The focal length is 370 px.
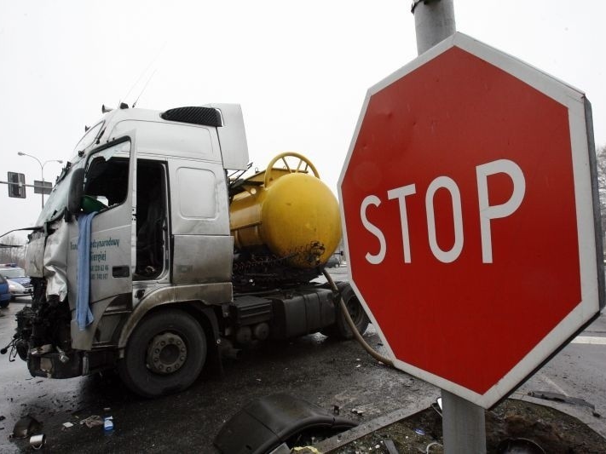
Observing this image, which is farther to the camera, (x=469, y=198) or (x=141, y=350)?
(x=141, y=350)

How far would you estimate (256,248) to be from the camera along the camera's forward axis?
6689mm

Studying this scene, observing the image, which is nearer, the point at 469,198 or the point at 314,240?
the point at 469,198

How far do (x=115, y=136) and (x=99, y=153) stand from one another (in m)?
0.30

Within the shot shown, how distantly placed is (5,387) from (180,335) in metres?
3.05

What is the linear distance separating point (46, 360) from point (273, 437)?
3.19 meters

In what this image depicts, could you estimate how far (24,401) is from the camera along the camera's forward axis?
15.4 ft

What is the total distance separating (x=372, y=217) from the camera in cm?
119

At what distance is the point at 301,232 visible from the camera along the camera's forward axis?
20.9 ft

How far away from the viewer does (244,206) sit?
23.0ft

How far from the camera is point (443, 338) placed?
99 cm

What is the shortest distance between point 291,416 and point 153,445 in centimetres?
170

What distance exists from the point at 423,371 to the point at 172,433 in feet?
11.4

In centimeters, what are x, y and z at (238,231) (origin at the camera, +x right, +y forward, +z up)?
(-123, 703, -8)

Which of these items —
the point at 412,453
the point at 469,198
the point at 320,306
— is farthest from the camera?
the point at 320,306

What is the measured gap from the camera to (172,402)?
4.35 metres

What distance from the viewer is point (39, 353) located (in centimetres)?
412

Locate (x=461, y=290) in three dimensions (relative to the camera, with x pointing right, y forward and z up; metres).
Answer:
(0.39, 0.94, -0.16)

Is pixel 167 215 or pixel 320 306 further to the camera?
pixel 320 306

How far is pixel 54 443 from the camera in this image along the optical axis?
11.6ft

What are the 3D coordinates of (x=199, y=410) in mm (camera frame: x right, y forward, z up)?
(-1156, 4128, -2050)

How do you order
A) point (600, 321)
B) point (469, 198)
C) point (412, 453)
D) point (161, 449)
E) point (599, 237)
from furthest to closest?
point (600, 321)
point (161, 449)
point (412, 453)
point (469, 198)
point (599, 237)

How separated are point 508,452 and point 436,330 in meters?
1.94
